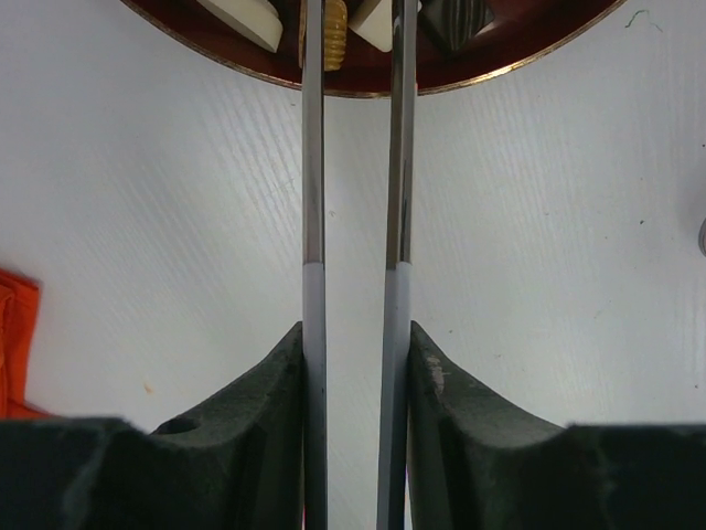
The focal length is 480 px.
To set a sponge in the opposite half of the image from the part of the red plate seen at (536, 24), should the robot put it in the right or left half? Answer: Left
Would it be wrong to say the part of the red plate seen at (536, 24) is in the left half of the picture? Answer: Yes
